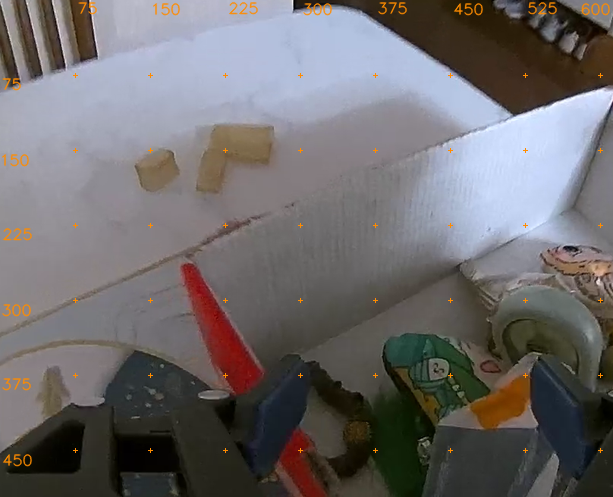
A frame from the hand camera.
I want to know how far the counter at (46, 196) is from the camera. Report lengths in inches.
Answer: 16.4
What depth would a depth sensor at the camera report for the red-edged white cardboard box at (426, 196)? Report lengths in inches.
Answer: 11.4
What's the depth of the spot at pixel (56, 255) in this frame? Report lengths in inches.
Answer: 14.8
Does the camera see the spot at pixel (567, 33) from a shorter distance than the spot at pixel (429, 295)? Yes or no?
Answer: No.
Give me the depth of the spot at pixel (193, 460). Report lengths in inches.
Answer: 3.2
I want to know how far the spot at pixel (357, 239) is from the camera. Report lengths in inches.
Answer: 11.0
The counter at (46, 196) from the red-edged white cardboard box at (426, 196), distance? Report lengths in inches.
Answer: 11.7
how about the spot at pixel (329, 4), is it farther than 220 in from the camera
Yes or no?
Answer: No.
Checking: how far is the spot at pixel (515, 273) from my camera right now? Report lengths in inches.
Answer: 13.9
